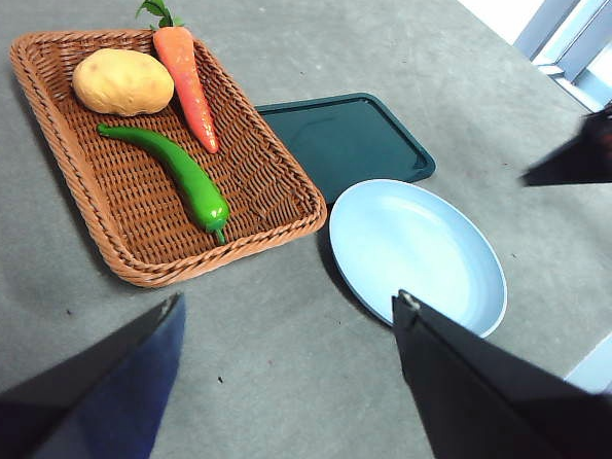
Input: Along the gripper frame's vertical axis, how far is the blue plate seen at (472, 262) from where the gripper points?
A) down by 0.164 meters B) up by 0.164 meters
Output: A
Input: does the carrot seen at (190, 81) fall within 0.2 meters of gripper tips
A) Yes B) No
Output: B
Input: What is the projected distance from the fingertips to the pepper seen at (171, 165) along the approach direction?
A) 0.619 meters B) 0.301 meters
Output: B
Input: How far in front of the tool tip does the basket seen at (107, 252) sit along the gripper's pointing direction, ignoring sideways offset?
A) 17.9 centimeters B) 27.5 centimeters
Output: A
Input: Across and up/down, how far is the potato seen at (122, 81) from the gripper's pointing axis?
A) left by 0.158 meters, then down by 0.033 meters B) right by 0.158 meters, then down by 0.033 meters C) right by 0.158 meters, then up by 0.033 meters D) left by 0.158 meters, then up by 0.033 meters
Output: D
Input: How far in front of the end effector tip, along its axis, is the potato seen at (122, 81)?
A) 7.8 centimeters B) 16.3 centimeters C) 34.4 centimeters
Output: C
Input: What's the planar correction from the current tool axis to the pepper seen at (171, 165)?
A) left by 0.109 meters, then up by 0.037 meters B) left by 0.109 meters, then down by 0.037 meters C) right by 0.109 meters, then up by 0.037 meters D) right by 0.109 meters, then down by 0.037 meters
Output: B
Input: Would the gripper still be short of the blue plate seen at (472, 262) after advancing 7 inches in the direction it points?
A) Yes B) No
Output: A
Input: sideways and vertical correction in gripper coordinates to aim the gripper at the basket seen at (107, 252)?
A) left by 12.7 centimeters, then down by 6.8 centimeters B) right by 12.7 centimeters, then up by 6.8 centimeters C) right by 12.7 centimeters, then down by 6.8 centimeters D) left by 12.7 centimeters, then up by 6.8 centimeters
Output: A
